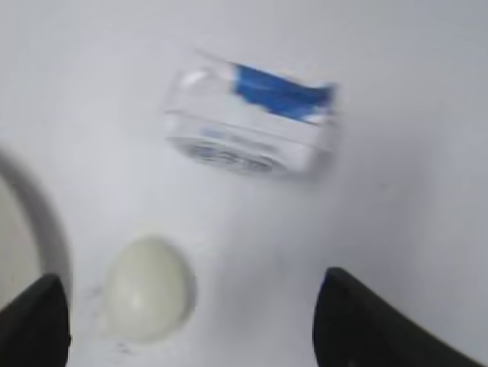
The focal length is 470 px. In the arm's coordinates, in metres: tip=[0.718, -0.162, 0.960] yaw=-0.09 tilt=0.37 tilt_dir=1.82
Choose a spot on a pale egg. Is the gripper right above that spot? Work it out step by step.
Pale egg: pixel (146, 287)
Going straight down, the gripper lands at: (222, 233)
Offset right in the picture ~ -0.040 m
Offset up in the picture ~ -0.026 m
Picture right, in the arm's axes = (cos(yaw), sin(yaw)) = (cos(-0.09), sin(-0.09)) = (0.996, -0.090)
Picture up, in the arm's axes = (-sin(yaw), cos(yaw)) = (0.090, 0.996)
Move = offset right * picture right + offset up * picture up = -0.040 * (0.996, -0.090) + (-0.026) * (0.090, 0.996) = (-0.042, -0.022) m
Goal = tip + move = (0.718, -0.162) + (-0.042, -0.022) = (0.676, -0.184) m
Length of the move = sqrt((-0.042)**2 + (-0.022)**2) = 0.047 m
Lined up (within 0.02 m)? 0.047 >= 0.02, so no
